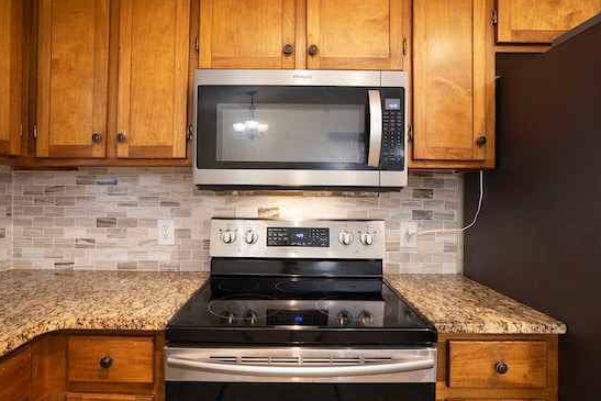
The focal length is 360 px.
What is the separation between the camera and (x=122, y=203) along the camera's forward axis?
1.70m

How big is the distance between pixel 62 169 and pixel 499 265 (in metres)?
1.94

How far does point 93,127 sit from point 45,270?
772mm

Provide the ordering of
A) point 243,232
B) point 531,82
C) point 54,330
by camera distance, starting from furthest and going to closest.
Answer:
point 243,232, point 531,82, point 54,330

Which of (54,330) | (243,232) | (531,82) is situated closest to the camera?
(54,330)

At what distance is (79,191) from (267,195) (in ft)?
2.93

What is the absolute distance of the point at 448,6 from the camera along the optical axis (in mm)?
1446

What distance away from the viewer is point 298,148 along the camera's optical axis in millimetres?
1357

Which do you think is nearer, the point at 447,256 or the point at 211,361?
the point at 211,361

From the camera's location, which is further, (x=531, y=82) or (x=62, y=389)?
(x=531, y=82)

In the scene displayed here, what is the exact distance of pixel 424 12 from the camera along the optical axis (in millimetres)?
1441

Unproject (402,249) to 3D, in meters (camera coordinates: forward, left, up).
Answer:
(1.77, -0.49, -0.24)

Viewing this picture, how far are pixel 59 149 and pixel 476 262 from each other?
5.90ft

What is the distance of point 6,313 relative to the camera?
41.5 inches

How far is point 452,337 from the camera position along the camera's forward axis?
1108 mm

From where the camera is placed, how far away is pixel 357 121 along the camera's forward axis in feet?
4.49

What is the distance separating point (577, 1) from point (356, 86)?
898mm

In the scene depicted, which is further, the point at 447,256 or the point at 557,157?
the point at 447,256

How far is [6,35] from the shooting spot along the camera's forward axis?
1.28 m

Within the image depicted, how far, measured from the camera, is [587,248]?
102 centimetres

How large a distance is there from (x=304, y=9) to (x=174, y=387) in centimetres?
139

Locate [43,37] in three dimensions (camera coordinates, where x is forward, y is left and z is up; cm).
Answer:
(138, 100, 63)

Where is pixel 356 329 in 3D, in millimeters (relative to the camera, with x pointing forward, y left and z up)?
(1071, -163, -378)
